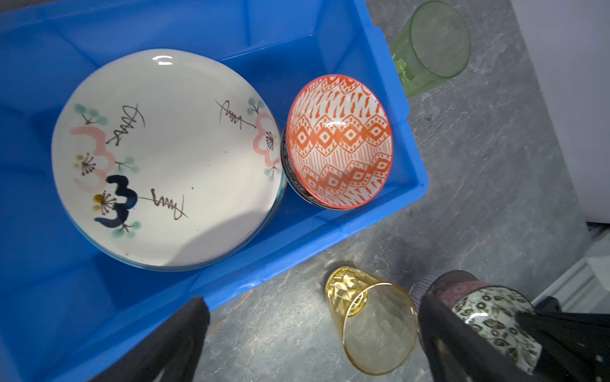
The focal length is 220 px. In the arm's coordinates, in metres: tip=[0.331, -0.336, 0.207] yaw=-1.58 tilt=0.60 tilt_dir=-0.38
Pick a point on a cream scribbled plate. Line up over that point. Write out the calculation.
Cream scribbled plate: pixel (170, 182)
Spot straight below the gripper: (280, 261)
Offset right in the image ≈ -0.107 m
Offset up in the image ≈ 0.068 m
Image right, in the arm's axes = (cos(yaw), sin(yaw)) = (cos(-1.58), sin(-1.58)) = (-0.009, -1.000)
Image up, in the arm's axes = (-sin(yaw), cos(yaw)) = (1.000, -0.009)
Move = offset right · image right + offset up · image up = -0.107 · (-0.009, -1.000) + 0.068 · (1.000, -0.009) = (0.069, 0.106) m
New position = tip + move = (0.331, -0.336) + (0.069, 0.106) = (0.400, -0.230) m
Distance to move = √(0.069² + 0.106²) = 0.126 m
Lined up before the move (within 0.02 m)? 0.126 ≥ 0.02, so no
